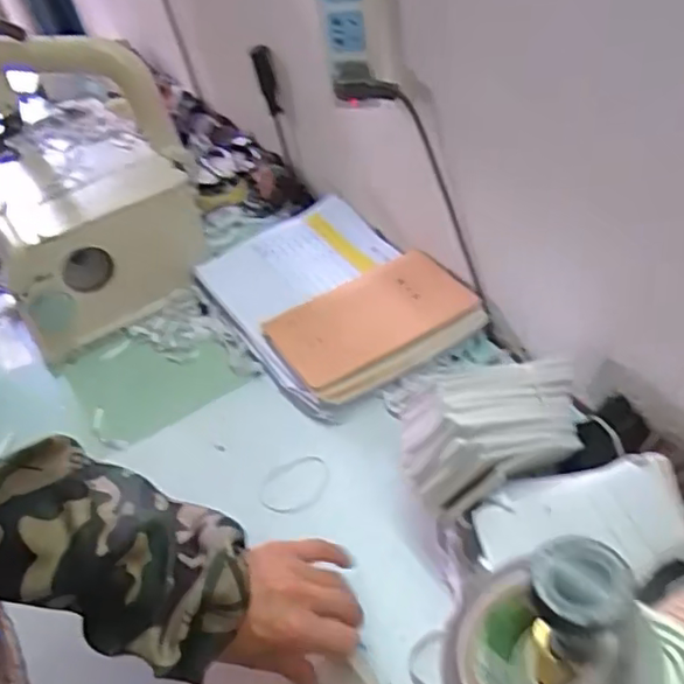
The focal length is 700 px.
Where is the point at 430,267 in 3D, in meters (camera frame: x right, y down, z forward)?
(0.099, -0.080, 0.787)

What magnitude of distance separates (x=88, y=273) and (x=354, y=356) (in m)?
0.354

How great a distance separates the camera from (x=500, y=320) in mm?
755

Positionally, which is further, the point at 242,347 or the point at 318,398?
the point at 242,347

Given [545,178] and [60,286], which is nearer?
[545,178]

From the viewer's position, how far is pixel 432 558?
0.564 meters

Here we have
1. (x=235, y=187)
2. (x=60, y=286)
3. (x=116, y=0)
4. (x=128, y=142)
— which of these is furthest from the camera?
(x=116, y=0)

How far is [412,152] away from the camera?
88.7 cm

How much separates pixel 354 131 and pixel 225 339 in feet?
1.033

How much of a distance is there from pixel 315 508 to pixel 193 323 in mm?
322

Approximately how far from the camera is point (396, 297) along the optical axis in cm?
76.5

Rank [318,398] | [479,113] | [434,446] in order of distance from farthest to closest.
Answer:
1. [318,398]
2. [479,113]
3. [434,446]

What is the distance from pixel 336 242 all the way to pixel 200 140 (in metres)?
0.393

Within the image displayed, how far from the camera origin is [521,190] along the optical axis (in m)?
0.699

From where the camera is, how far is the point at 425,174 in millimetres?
893

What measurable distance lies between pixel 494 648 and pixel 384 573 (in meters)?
0.395

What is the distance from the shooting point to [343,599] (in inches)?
18.65

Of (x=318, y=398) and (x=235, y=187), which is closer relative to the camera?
(x=318, y=398)

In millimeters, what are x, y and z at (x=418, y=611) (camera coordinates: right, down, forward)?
(61, 214, 536)

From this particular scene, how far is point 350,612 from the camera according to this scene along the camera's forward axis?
475 millimetres

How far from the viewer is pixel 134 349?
84.1 cm

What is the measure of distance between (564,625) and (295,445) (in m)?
0.547

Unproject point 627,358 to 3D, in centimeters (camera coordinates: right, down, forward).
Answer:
(24.6, 1.6, 59.6)
